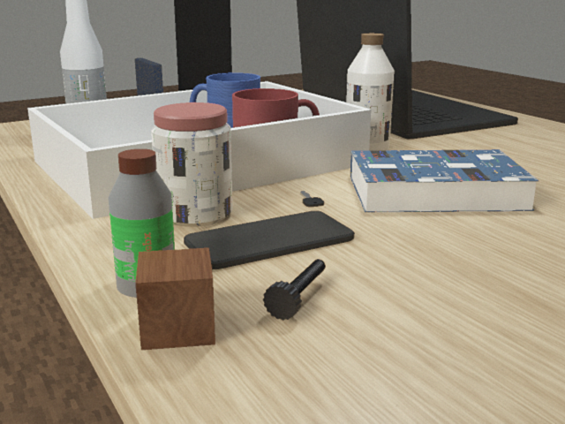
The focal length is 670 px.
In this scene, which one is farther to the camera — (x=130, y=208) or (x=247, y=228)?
(x=247, y=228)

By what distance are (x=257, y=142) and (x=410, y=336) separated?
0.372m

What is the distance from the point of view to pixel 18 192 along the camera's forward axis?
79.3 centimetres

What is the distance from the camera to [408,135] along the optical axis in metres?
1.026

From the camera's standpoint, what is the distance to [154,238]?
52.9cm

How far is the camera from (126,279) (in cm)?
54.0

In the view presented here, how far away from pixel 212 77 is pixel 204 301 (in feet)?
1.824

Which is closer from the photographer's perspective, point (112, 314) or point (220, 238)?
point (112, 314)

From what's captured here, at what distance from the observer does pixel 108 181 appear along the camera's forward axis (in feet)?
2.319

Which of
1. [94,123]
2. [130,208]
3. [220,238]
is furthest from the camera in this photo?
[94,123]

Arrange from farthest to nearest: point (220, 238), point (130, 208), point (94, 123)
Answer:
point (94, 123) → point (220, 238) → point (130, 208)

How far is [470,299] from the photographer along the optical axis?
545mm

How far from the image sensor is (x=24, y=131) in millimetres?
1082

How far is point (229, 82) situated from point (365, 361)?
54.1 cm

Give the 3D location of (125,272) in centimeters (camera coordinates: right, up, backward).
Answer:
(-12.8, -4.9, -53.8)

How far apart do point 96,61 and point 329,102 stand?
341mm

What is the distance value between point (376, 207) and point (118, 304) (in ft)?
1.041

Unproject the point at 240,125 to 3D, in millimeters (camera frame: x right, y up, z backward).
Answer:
(-55, 112, -864)

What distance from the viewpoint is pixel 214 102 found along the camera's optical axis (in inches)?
36.37

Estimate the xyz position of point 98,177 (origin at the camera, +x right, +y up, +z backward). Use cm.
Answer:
(-19.5, 3.7, -69.9)

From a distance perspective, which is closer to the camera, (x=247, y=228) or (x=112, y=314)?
(x=112, y=314)

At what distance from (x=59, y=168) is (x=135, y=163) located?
1.062ft

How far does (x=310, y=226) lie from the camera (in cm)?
67.0
